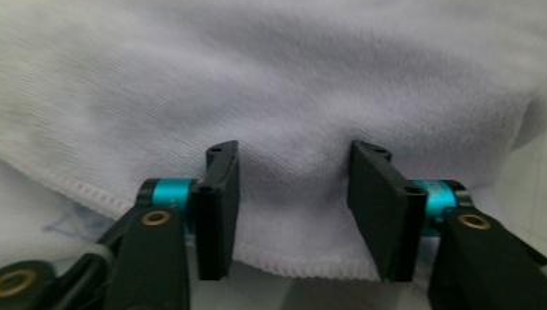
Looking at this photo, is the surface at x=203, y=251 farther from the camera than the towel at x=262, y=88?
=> no
